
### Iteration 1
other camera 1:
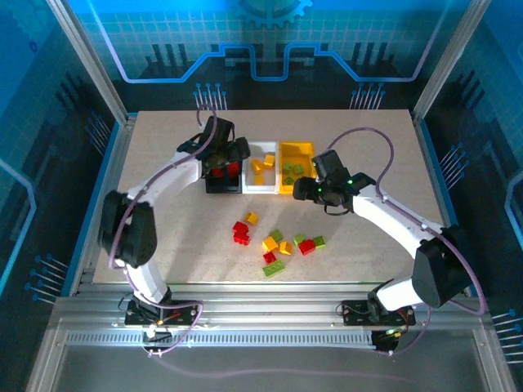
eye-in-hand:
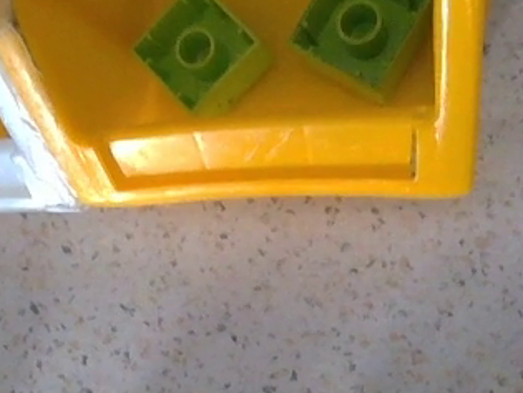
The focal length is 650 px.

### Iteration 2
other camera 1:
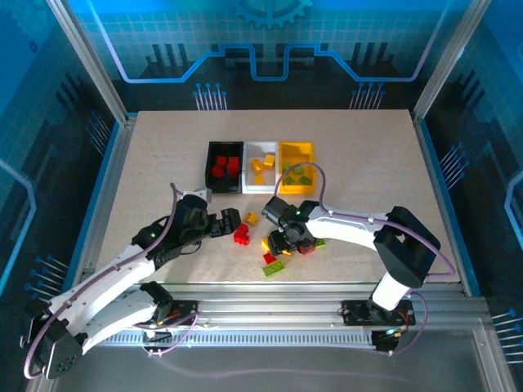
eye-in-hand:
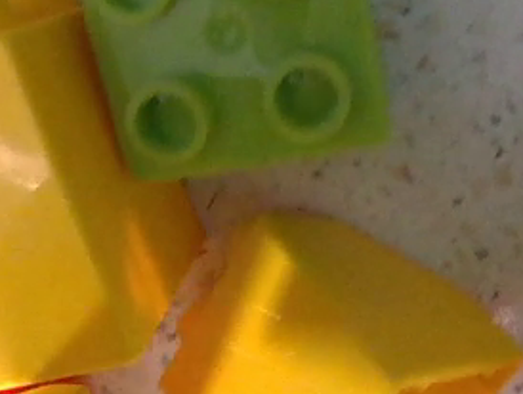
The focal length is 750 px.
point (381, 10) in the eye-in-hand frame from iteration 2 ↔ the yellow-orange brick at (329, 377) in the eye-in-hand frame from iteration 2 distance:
4.7 cm
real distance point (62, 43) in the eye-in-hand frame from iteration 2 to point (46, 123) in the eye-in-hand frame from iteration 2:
1.1 cm
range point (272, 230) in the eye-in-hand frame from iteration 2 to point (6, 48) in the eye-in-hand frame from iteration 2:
4.1 cm
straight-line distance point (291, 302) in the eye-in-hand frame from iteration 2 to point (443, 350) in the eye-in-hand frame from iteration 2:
2.0 cm
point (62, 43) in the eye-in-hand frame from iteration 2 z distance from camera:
8.3 cm
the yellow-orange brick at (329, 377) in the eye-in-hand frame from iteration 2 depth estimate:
8.7 cm
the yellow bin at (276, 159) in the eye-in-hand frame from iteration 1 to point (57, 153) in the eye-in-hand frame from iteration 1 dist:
6.5 cm
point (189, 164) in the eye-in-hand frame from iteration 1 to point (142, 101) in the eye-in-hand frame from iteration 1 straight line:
4.6 cm
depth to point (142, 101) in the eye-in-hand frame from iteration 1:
22.7 cm
